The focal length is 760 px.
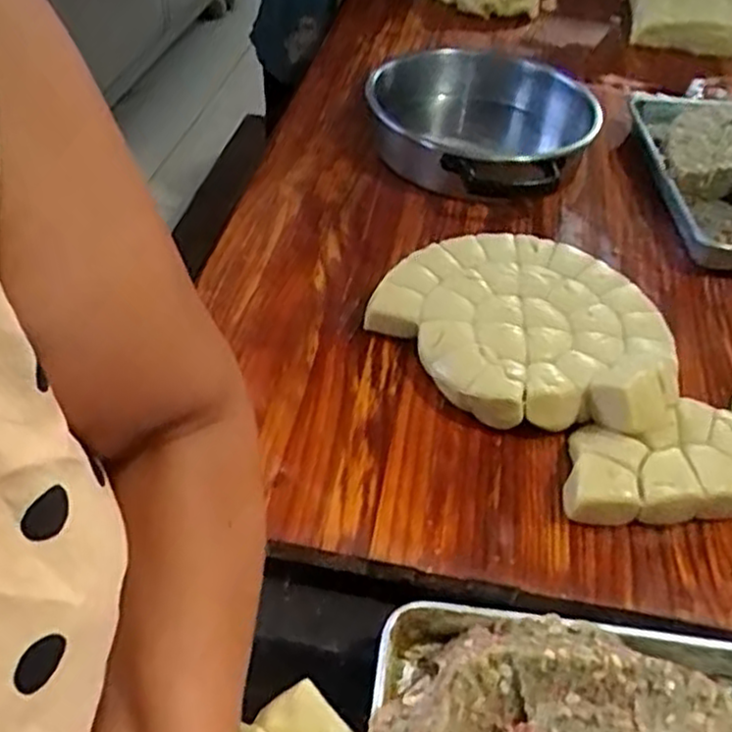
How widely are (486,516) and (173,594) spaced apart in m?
0.419

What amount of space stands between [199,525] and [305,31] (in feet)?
4.751

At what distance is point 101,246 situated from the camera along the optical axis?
252 millimetres

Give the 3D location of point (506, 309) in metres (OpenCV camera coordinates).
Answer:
(0.151, -0.060, 0.810)

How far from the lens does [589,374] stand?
0.757 meters

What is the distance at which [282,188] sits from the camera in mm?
998

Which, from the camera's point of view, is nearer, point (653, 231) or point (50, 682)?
point (50, 682)

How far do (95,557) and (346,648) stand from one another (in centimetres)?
41.3

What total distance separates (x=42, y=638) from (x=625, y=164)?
107.8cm

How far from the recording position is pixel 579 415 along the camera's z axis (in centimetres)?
75.8

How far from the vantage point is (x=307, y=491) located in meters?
0.678

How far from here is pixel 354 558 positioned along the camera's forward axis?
0.649 meters

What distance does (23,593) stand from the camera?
0.238 metres

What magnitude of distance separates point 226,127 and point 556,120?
1729mm

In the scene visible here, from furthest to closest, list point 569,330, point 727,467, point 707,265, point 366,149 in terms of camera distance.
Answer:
point 366,149
point 707,265
point 569,330
point 727,467

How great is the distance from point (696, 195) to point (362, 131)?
1.595ft

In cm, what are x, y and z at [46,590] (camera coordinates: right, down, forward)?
(-10.4, 7.3, 24.6)

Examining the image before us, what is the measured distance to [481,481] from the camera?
71.4 cm

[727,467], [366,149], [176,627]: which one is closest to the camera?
[176,627]

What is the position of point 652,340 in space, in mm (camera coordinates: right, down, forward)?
(298, -26, 788)

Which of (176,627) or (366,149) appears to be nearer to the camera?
(176,627)

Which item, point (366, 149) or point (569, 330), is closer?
point (569, 330)

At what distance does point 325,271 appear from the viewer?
91.2 cm
